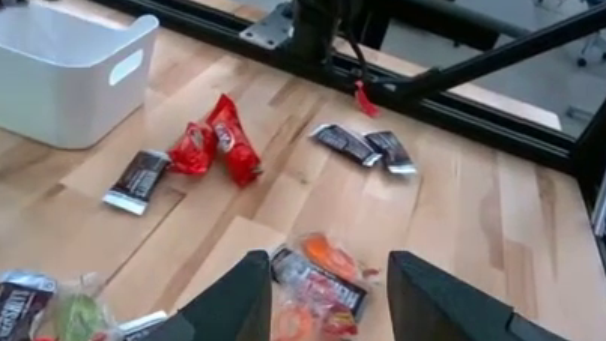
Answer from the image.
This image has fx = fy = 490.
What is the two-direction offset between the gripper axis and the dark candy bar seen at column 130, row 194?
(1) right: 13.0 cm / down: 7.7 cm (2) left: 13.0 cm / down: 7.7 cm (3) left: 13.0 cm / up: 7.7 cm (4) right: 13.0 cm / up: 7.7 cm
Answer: (2) left: 13.0 cm / down: 7.7 cm
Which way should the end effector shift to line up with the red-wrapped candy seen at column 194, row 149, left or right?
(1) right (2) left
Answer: (2) left
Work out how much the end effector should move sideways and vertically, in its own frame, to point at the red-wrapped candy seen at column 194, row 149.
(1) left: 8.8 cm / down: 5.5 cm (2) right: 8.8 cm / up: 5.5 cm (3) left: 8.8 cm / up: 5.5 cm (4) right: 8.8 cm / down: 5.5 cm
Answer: (1) left: 8.8 cm / down: 5.5 cm
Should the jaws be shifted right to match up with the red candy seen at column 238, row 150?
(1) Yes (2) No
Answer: (2) No
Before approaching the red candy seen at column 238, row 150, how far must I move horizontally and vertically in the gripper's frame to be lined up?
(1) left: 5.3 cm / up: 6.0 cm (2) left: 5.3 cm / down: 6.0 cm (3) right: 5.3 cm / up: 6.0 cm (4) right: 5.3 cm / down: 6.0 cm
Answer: (2) left: 5.3 cm / down: 6.0 cm
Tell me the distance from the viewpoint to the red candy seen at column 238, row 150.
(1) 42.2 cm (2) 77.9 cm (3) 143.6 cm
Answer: (1) 42.2 cm
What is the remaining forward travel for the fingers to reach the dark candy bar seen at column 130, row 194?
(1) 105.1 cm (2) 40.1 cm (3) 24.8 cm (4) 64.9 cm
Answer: (3) 24.8 cm
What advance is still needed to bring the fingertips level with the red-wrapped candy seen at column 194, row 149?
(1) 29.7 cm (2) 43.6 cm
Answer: (1) 29.7 cm
